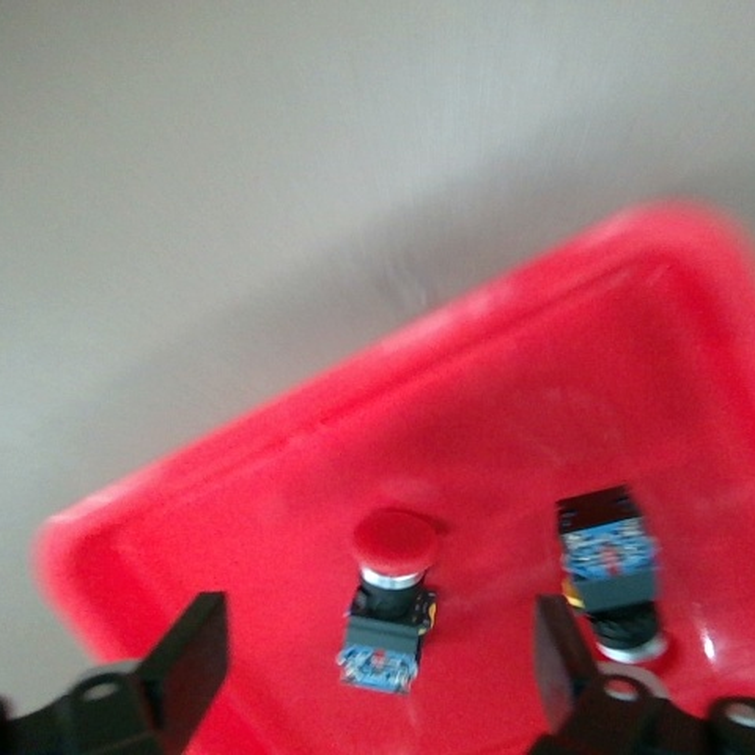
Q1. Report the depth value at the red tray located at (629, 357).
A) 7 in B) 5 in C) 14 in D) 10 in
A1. D

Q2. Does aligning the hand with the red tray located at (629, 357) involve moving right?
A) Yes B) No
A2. A

